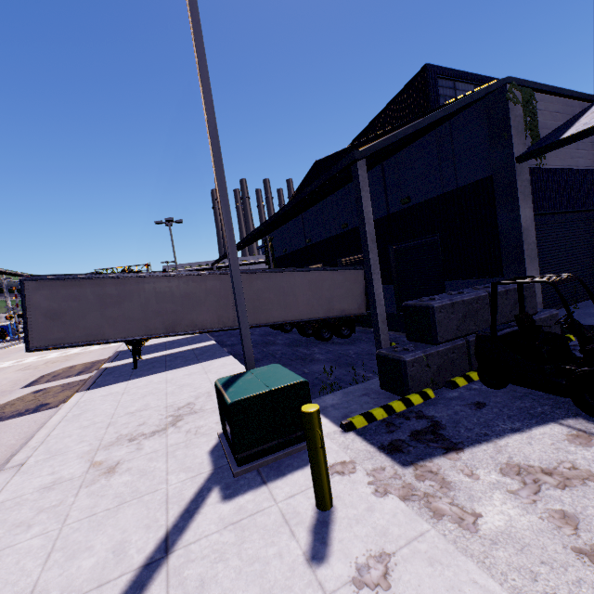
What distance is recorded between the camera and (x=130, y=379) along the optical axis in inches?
429

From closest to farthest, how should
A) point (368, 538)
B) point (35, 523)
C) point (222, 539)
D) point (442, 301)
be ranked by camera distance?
point (368, 538)
point (222, 539)
point (35, 523)
point (442, 301)

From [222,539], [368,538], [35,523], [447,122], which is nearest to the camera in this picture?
[368,538]

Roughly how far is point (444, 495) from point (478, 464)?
81 cm

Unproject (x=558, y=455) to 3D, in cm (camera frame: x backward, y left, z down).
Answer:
(-398, -350, 212)

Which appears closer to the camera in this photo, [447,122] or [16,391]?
[447,122]

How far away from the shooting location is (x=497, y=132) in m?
9.50

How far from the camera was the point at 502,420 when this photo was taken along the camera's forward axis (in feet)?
16.3

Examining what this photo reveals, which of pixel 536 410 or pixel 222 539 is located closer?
pixel 222 539

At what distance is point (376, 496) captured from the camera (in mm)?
3549

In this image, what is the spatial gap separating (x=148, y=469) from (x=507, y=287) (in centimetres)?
897

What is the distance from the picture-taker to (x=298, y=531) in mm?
3215

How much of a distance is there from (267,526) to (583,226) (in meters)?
15.0

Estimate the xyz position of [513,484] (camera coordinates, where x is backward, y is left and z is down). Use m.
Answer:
(-3.61, -2.63, 2.27)

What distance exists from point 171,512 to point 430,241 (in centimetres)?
1292

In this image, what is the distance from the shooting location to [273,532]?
10.7ft

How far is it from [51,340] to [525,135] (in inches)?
713

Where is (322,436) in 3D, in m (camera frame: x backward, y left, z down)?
(-3.44, -0.30, 1.62)

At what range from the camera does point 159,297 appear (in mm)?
12727

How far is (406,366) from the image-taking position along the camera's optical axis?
20.8 feet

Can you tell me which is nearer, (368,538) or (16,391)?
(368,538)

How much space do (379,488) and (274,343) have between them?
13494mm

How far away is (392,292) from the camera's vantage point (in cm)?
1538
